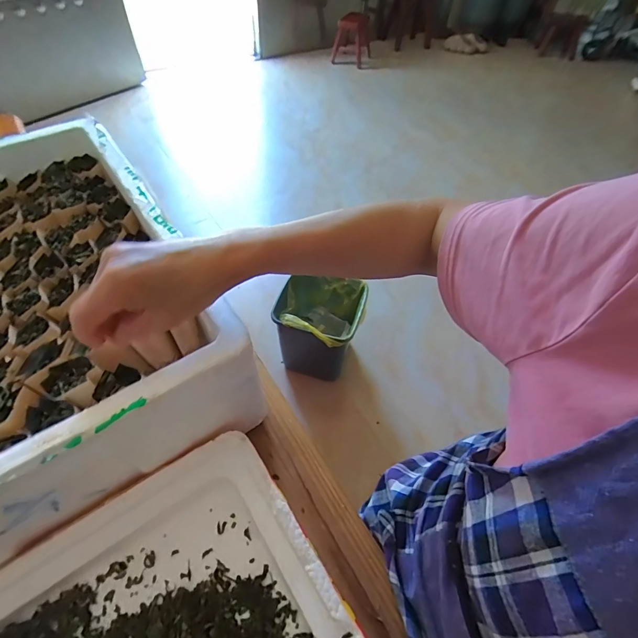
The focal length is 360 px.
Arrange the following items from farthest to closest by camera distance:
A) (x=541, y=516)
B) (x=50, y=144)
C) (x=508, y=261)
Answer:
(x=50, y=144), (x=508, y=261), (x=541, y=516)

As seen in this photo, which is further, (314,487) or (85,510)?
(314,487)

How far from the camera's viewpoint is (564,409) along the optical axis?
20.1 cm

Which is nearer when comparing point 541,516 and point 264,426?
point 541,516

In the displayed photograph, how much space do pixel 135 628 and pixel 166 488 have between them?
0.337 ft

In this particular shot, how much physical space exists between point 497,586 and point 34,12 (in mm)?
2490

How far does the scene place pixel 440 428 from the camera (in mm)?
1050

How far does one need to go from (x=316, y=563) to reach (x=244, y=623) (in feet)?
0.250

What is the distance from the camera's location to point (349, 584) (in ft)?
1.083

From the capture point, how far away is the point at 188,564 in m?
0.320

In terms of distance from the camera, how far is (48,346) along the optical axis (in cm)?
33.5

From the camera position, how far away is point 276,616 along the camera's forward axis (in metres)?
0.299

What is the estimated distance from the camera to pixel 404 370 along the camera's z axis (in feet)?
3.711

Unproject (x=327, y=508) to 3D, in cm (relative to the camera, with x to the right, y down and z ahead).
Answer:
(0.8, 19.6, 37.3)

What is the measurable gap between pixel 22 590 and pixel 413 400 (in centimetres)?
96.7

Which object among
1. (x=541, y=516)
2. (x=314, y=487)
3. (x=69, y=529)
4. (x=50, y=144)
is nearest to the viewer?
(x=541, y=516)

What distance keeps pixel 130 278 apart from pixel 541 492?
10.93 inches

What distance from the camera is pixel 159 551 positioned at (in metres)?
0.326

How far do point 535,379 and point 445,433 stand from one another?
2.954 feet

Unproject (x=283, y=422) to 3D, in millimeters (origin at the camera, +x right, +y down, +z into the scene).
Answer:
(-42, 123, 428)

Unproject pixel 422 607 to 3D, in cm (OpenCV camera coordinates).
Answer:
(8.6, 24.1, 30.2)

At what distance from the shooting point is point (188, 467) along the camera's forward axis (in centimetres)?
34.2

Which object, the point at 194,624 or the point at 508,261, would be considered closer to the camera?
the point at 508,261
